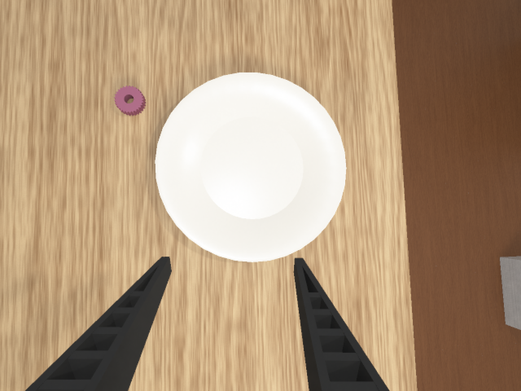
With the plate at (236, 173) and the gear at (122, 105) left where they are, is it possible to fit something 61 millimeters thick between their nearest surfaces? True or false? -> False
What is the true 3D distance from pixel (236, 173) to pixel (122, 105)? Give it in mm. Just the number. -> 114
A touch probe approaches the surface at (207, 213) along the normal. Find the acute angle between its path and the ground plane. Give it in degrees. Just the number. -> 67
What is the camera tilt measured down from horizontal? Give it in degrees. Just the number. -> 82
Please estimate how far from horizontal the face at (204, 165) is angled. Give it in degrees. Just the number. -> 1
